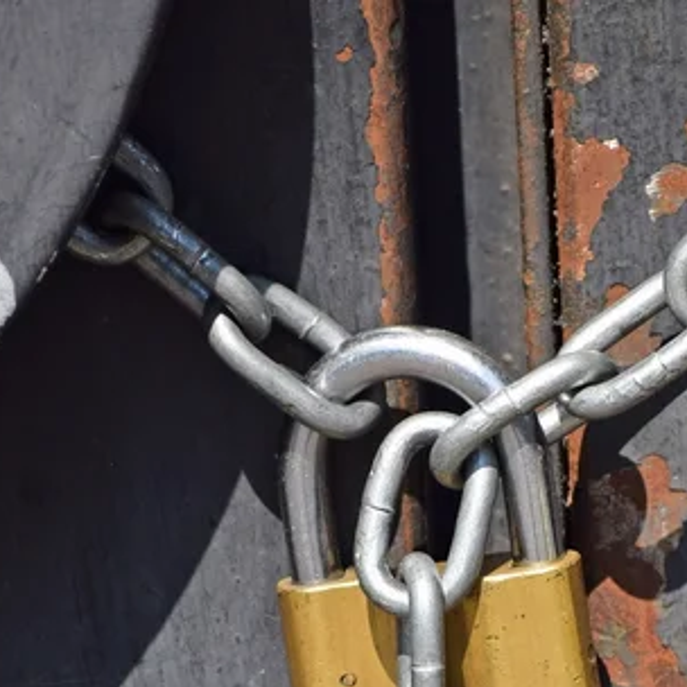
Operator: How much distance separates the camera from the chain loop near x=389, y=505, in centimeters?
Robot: 58.3
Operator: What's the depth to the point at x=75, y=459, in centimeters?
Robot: 62.5
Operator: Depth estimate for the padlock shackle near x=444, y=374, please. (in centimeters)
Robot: 58.7
